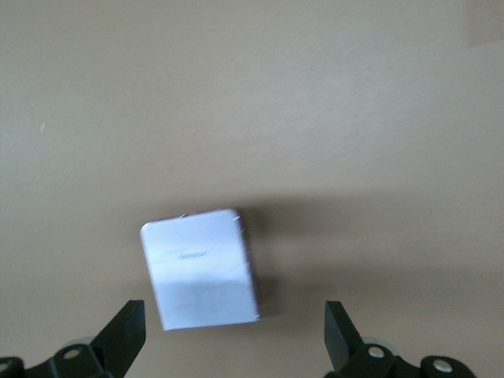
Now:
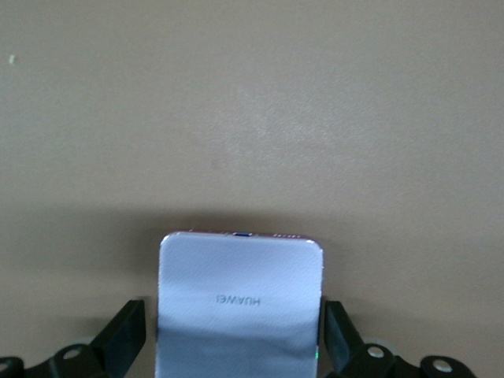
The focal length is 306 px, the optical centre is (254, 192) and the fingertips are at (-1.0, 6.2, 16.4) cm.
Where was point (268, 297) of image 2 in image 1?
[209, 250]
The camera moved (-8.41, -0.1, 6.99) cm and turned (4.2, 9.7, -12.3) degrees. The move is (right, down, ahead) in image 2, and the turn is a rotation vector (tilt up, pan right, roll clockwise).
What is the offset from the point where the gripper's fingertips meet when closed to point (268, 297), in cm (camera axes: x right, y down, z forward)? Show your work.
Match in image 1: (209, 250)
Lens distortion: small
Without the rotation = (209, 250) rotated by (-4.2, -9.7, 12.3) degrees = (139, 259)
Disparity in x = 139 - 268 = -129 px
Pixels from centre = 139 - 254 = -115 px
Depth = (focal length * move right - pixels from centre * move ahead) / disparity = (306 * (-8.41) - (-115) * 6.99) / (-129) = (-2573.46 - (-803.85)) / (-129) = -1769.61 / (-129) = 13.7 cm
Right of the camera = (x - centre x) * depth / focal length = (268 - 254) * 13.7 / 306 = 0.6 cm
Down from the camera = (y - centre y) * depth / focal length = (297 - 192) * 13.7 / 306 = 4.7 cm
Offset = (right, down, depth) - fingertips = (0.6, 4.7, 13.7) - (-1.0, 6.2, 16.4) = (1.6, -1.5, -2.7) cm
If I closed now, would that point be between the fingertips? maybe
